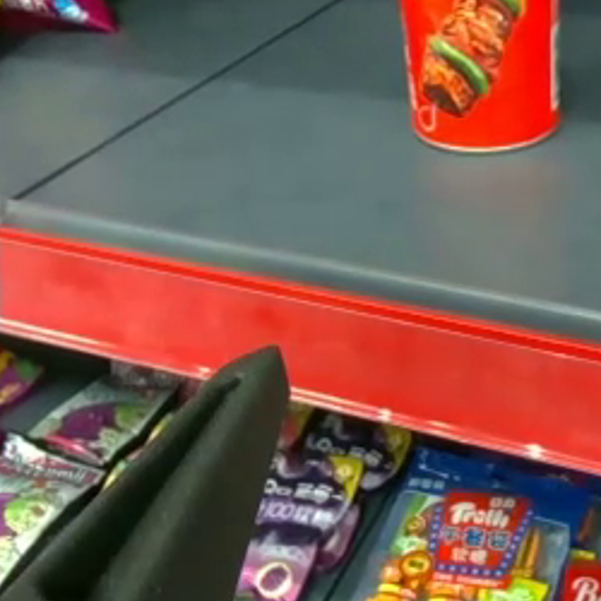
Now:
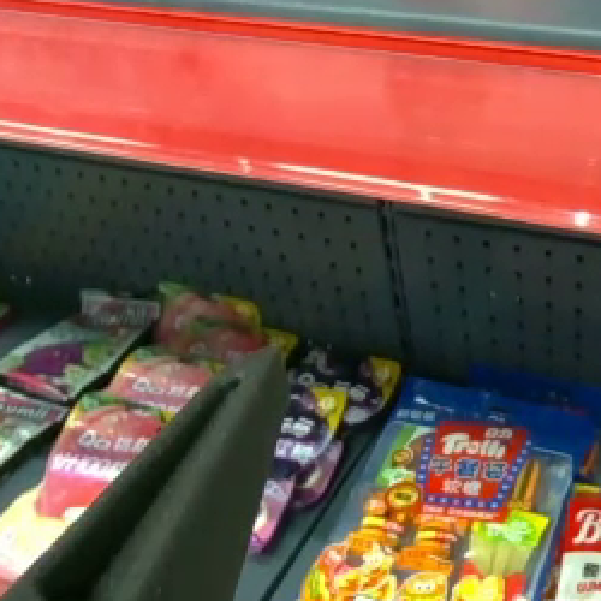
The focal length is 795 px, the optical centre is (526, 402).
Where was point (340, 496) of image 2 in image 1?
[357, 560]
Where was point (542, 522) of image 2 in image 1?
[541, 589]
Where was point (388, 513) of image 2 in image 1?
[402, 580]
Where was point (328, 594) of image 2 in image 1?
out of view
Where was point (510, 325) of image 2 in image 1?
hidden
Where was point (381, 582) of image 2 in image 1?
out of view
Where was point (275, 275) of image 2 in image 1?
hidden
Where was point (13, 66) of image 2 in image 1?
[123, 307]
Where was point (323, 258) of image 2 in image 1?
hidden
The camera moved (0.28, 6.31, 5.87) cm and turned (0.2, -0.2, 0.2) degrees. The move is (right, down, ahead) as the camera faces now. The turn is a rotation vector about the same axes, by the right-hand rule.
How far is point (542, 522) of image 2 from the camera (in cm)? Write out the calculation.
Same point in image 1: (541, 589)
Lens distortion: small
Corrected for the turn = (541, 589) rotated by (-0.2, 0.2, -0.2) degrees = (544, 592)
Disparity in y = 592 - 522 = 70 px
Pixels from centre = 592 - 402 = 190 px
Depth = (focal length * move down - pixels from centre * move ahead) / disparity = (795 * 6.31 - 190 * 5.87) / 70 = (5016.45 - 1115.3) / 70 = 3901.15 / 70 = 55.7 cm
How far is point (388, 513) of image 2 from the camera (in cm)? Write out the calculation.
Same point in image 1: (402, 580)
Lens distortion: small
Corrected for the turn = (402, 580) rotated by (-0.2, 0.2, -0.2) degrees = (405, 583)
Disparity in y = 583 - 513 = 70 px
Pixels from centre = 583 - 402 = 181 px
Depth = (focal length * move down - pixels from centre * move ahead) / disparity = (795 * 6.31 - 181 * 5.87) / 70 = (5016.45 - 1062.47) / 70 = 3953.98 / 70 = 56.5 cm
